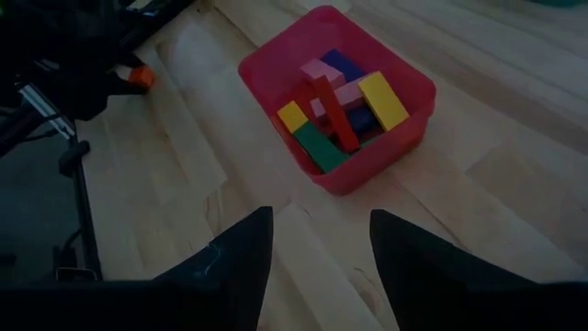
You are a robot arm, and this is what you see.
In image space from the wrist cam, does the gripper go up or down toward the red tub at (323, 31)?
up

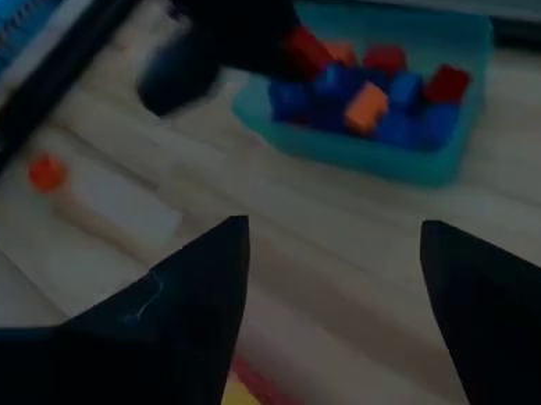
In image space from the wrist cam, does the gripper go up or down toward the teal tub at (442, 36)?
up

